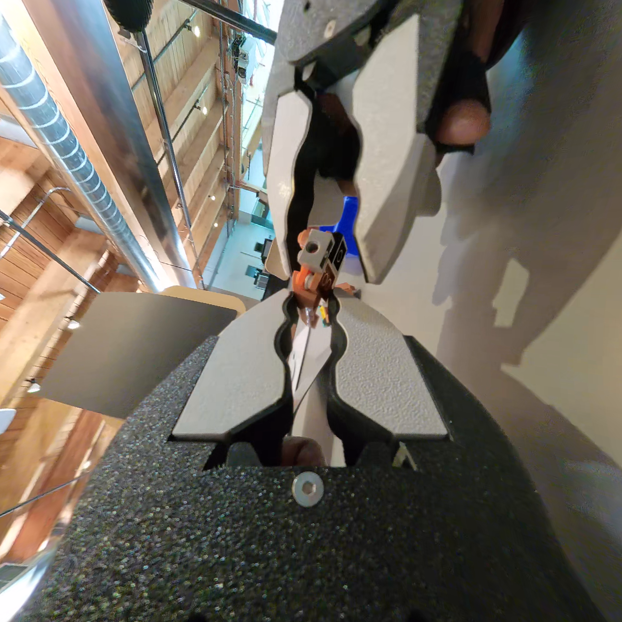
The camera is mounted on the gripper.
[INFO] point (346, 442) distance from viewpoint: 7.5cm
[INFO] point (504, 583) depth: 3.9cm
[INFO] depth separation point (544, 617) to point (340, 190): 13.0cm
[INFO] point (401, 151) depth: 9.3cm
[INFO] point (570, 149) depth: 11.5cm
[INFO] point (570, 149) → point (544, 617) length: 16.0cm
[INFO] point (46, 396) depth estimate: 60.5cm
